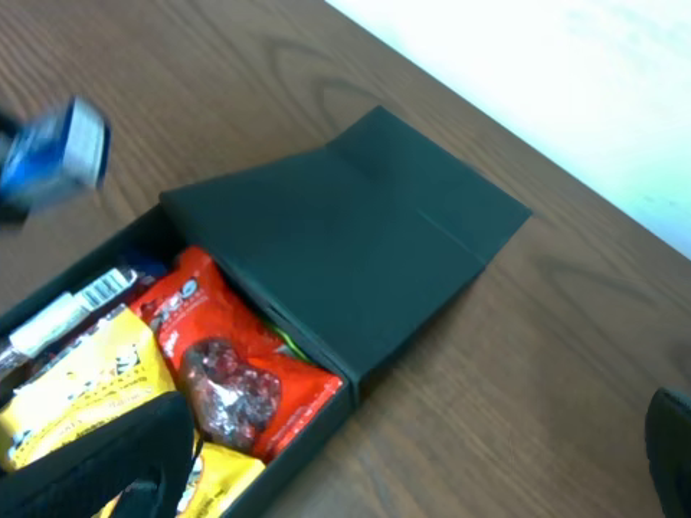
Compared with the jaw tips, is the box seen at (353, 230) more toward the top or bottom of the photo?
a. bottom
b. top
b.
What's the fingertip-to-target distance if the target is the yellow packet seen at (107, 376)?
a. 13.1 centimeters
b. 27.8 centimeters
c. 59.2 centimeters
b.
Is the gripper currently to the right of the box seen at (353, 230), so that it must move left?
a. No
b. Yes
b.
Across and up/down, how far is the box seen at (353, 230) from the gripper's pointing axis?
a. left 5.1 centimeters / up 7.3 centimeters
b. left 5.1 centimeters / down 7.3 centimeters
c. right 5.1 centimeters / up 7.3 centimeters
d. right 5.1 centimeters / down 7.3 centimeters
b.
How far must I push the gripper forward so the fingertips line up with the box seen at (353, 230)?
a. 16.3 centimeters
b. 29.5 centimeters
b.
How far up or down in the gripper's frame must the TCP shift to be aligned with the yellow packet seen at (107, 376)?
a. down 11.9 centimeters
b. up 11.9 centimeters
a.
